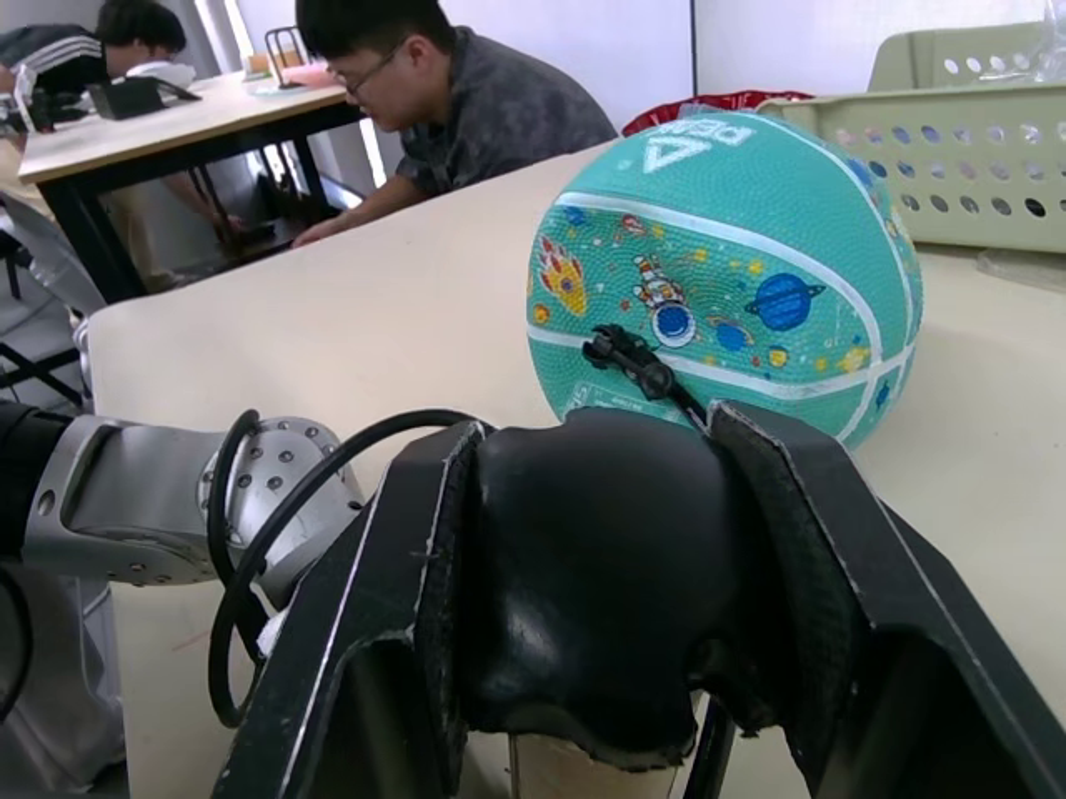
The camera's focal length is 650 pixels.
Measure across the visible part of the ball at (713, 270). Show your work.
Physical size ≈ 16.3 cm
Edges: (532, 253), (922, 291)
Apparent size = √((922 - 532)² + (291 - 253)²) = 392 px
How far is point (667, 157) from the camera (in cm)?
25.6
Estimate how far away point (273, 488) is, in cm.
24.7
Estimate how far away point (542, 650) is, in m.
0.065
